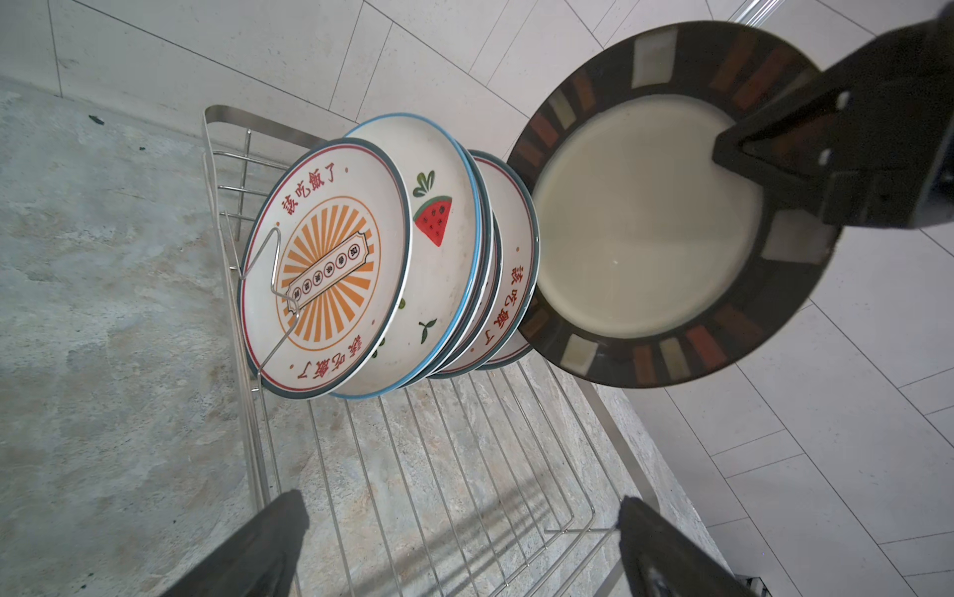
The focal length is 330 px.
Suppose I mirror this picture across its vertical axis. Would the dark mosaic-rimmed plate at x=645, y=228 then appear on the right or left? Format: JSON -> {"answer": "left"}
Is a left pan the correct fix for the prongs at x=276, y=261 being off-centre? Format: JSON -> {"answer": "yes"}
